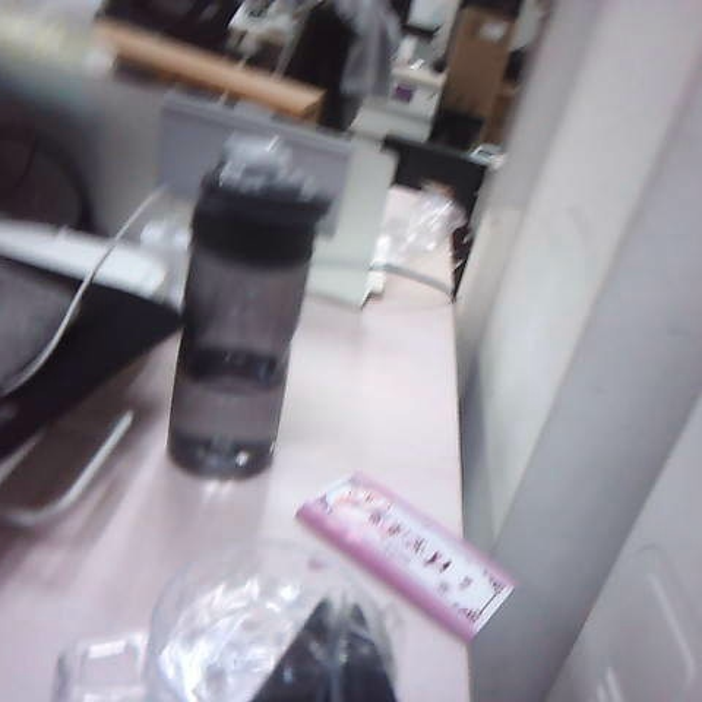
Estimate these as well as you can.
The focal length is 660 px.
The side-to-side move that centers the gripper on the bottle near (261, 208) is 6 centimetres to the left.
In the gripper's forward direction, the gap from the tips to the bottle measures 27 centimetres.
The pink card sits 30 centimetres from the gripper's fingertips.
